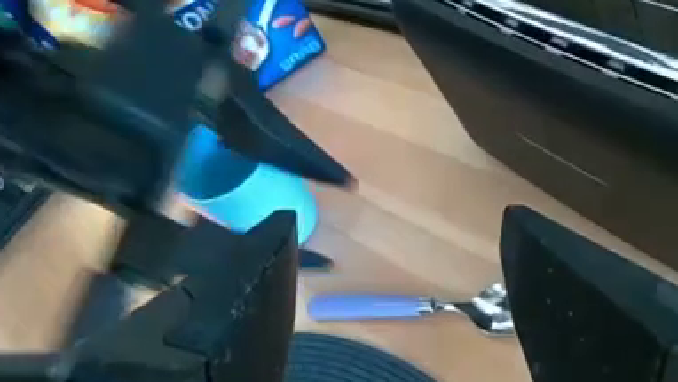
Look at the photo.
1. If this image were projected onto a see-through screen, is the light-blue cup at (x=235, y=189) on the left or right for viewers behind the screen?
right
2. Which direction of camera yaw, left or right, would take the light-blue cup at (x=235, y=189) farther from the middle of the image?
right
